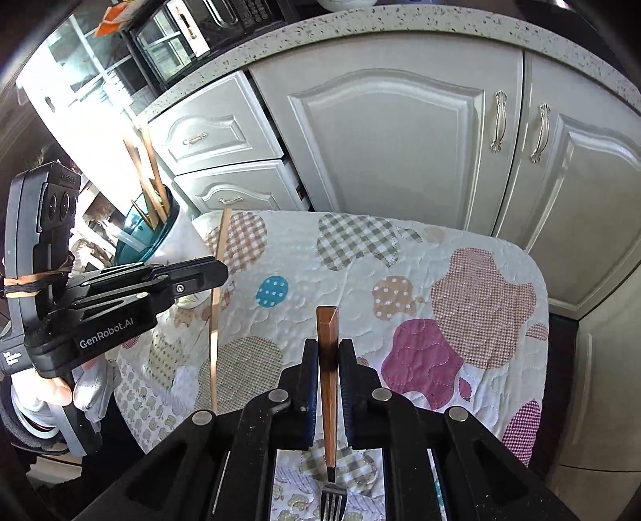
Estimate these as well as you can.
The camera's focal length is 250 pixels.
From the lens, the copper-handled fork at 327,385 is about 11.6 centimetres away.
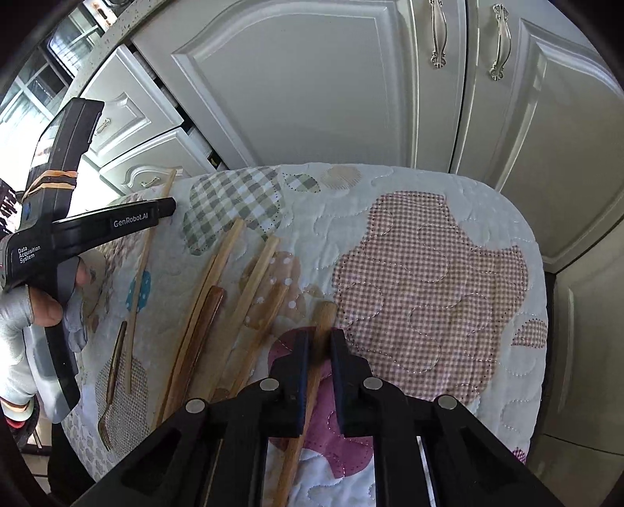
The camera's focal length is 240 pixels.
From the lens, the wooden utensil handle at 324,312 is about 13.0 centimetres away.
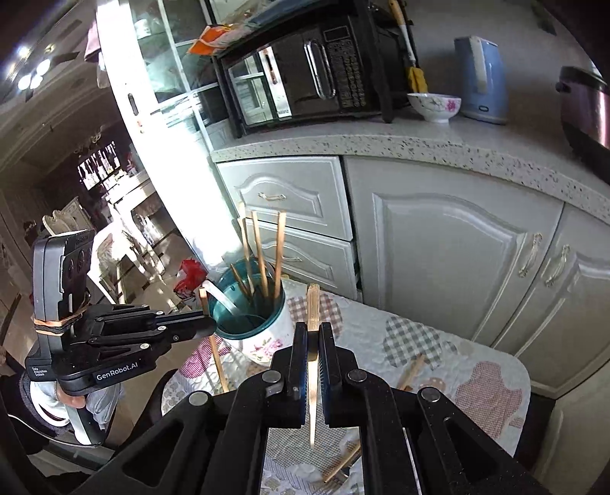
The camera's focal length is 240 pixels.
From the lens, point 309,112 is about 49.1 centimetres away.
